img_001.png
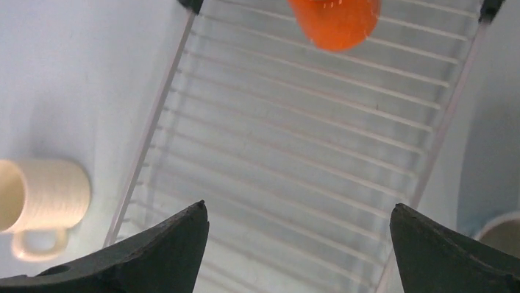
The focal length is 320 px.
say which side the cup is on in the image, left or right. Left
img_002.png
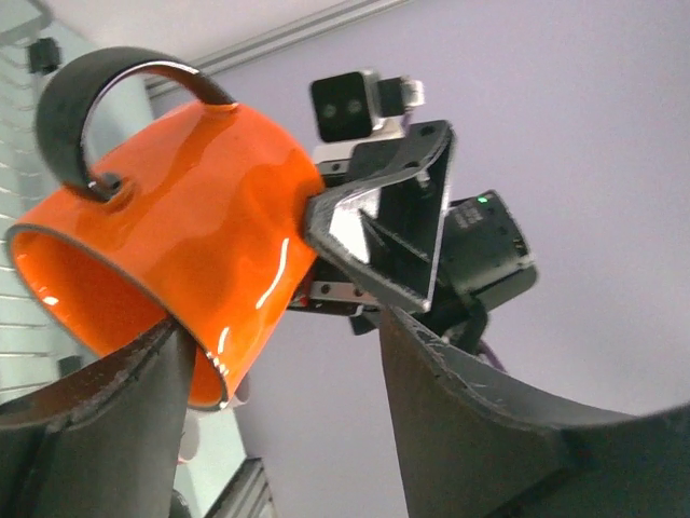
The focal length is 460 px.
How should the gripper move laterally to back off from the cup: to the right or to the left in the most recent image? Right
